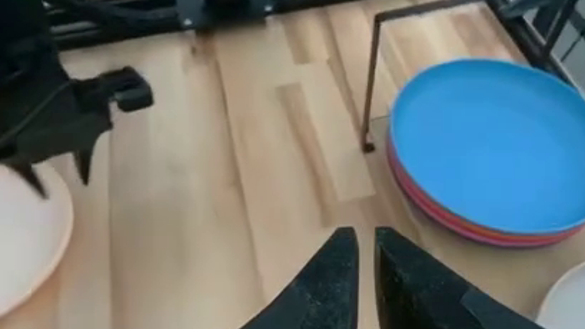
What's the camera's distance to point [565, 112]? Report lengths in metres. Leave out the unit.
0.424

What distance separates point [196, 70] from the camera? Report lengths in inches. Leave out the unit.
23.6

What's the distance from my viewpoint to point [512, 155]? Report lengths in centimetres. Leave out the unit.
42.1

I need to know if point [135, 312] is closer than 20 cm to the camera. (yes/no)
No

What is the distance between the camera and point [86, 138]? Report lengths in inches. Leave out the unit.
14.9

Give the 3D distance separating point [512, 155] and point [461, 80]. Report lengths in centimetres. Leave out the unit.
9.0

